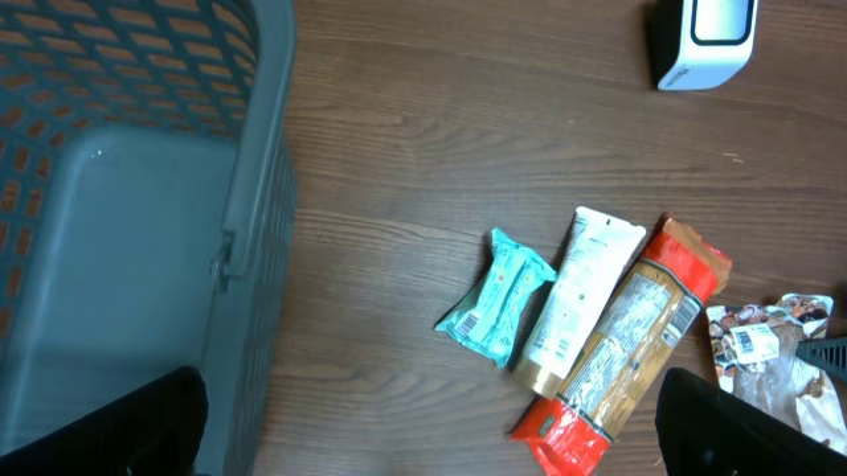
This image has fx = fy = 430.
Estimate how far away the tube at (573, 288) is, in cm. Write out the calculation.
True size ~ 20.5 cm
Edge pixels: (523, 382), (613, 217)
Apparent size = sqrt((613 - 523)**2 + (382 - 217)**2) = 188 px
Depth = focal length * true size / apparent size = 430 * 20.5 / 188 = 46.9 cm
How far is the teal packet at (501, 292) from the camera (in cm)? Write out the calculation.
True size ~ 11.9 cm
Edge pixels: (469, 347), (528, 247)
Apparent size = sqrt((528 - 469)**2 + (347 - 247)**2) = 116 px
Depth = focal length * true size / apparent size = 430 * 11.9 / 116 = 44.1 cm
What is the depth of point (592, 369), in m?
0.444
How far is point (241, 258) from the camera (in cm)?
18.7
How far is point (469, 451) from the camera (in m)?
0.451
